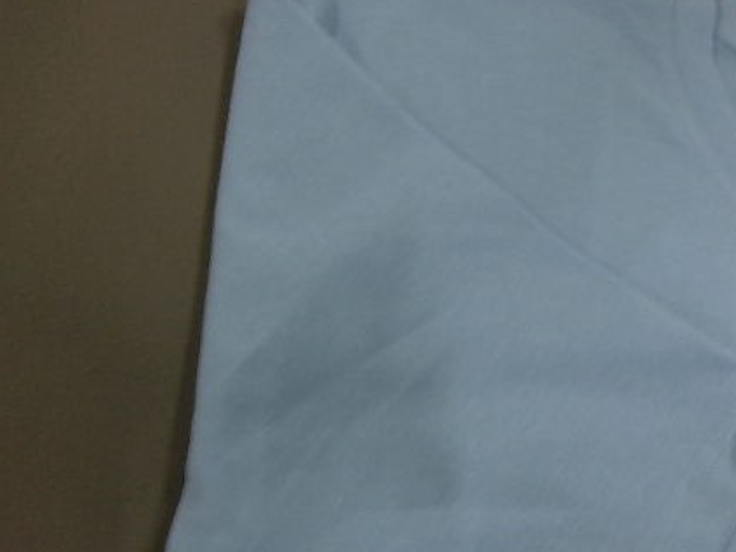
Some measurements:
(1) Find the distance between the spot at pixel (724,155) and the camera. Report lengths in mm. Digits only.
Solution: 275
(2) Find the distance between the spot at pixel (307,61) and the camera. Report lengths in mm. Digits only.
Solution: 262
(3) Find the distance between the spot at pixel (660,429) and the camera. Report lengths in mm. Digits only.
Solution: 237
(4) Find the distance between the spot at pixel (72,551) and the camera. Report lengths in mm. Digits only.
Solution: 208
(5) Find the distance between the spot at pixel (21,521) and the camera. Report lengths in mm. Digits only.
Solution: 209
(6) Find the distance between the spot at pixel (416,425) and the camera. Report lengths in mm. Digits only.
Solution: 228
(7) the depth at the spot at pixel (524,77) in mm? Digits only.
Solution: 273
